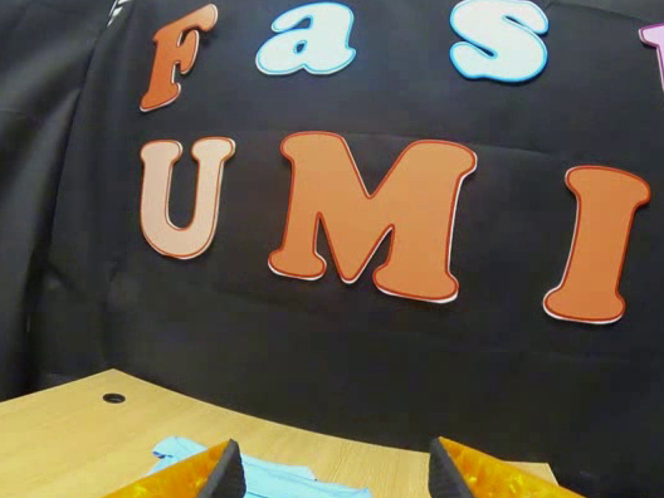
Along the camera's viewing axis, point (365,201) is 69.5 cm out.
Seen from the camera, point (37,79) lies at a depth of 75.1 cm.
In this image, the depth of point (103,160) is roughly 88.5 cm.
